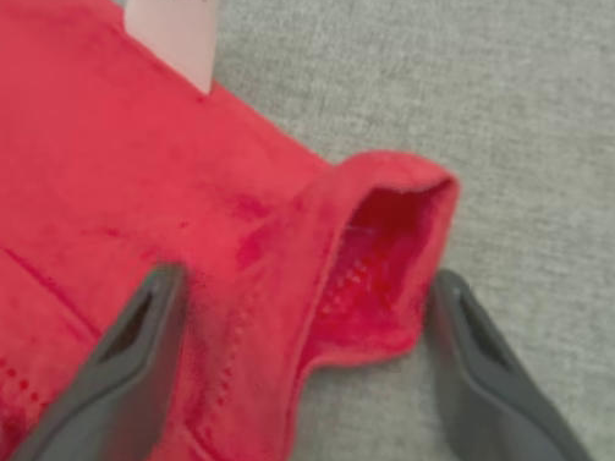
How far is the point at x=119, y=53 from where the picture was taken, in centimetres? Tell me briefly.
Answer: Seen from the camera, the point at x=119, y=53 lies at a depth of 12.4 cm.
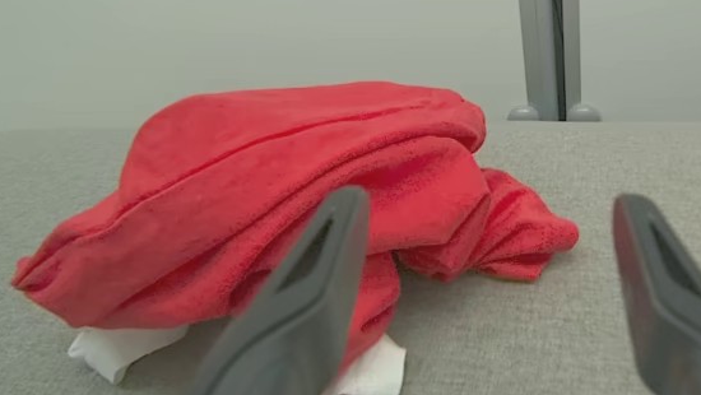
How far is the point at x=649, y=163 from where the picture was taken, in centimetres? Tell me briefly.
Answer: Seen from the camera, the point at x=649, y=163 lies at a depth of 33.0 cm.
